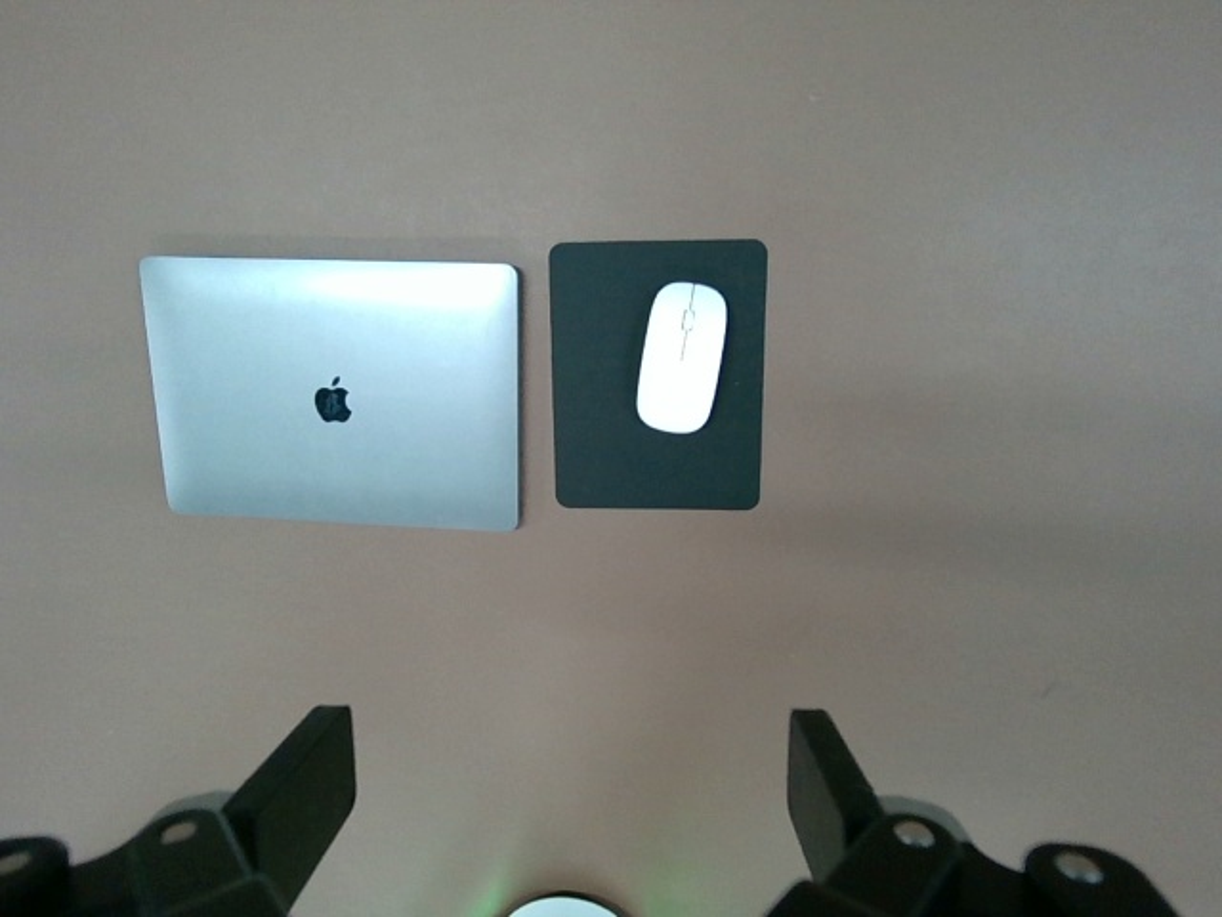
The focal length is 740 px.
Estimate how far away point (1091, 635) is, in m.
0.599
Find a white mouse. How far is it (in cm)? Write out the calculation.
Position in the image: (684, 335)
Opposite edges: (671, 432), (692, 283)
Span in the image = √((692 − 671)² + (432 − 283)²) = 150 px
Physical span ≈ 11.1 cm
Depth = focal length × physical span ÷ span in the image = 740 × 11.1 ÷ 150 = 54.8 cm
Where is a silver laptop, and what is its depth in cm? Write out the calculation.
Position in the image: (329, 390)
Opposite edges: (152, 389), (517, 397)
Span in the image = √((517 − 152)² + (397 − 389)²) = 365 px
Physical span ≈ 30.4 cm
Depth = focal length × physical span ÷ span in the image = 740 × 30.4 ÷ 365 = 61.6 cm
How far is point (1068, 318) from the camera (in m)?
0.543
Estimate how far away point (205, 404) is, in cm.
60.2
